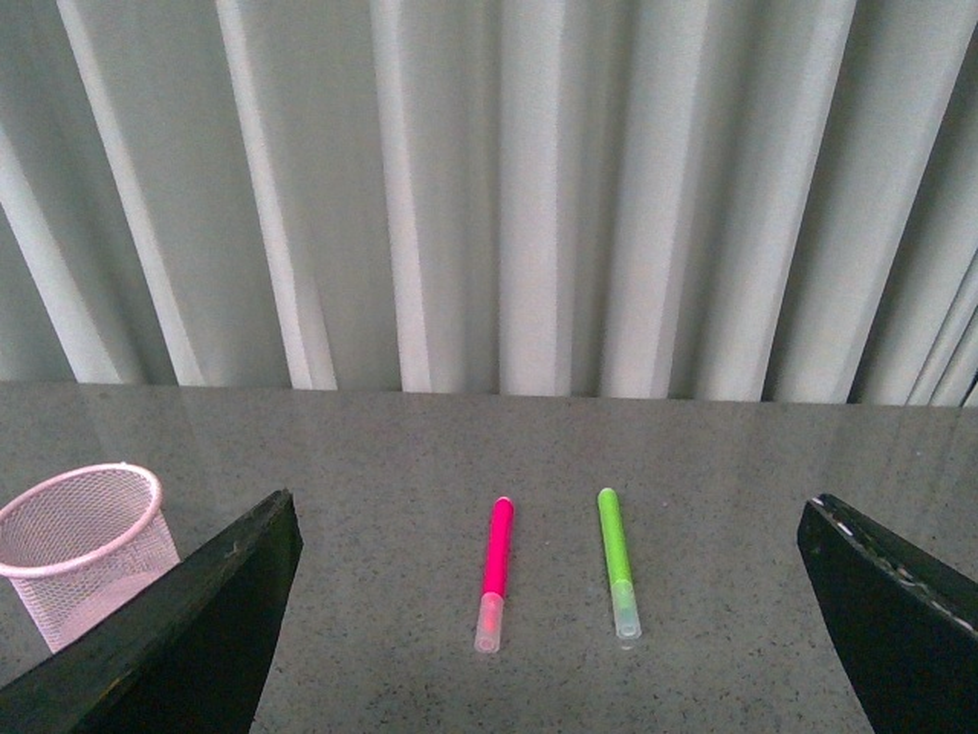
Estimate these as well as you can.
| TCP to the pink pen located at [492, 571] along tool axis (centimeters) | 22.1 |
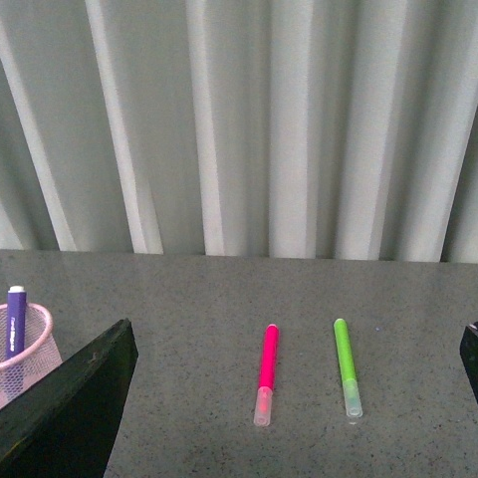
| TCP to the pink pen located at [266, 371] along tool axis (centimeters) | 22.0 |
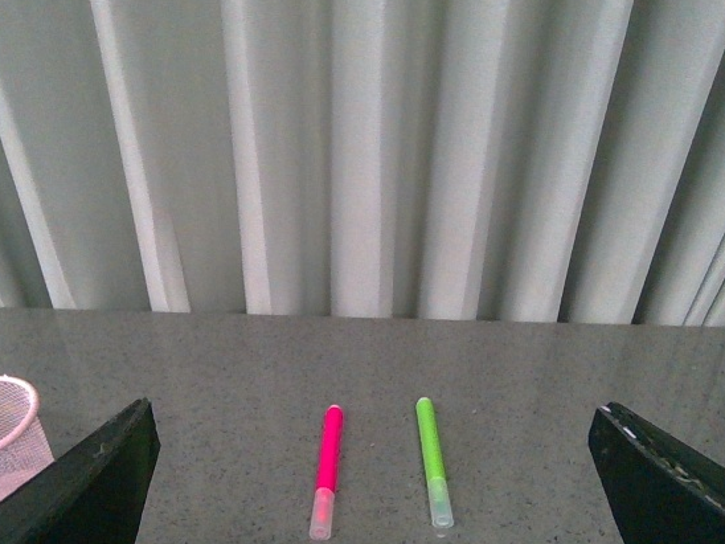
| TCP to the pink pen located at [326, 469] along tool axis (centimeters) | 22.1 |
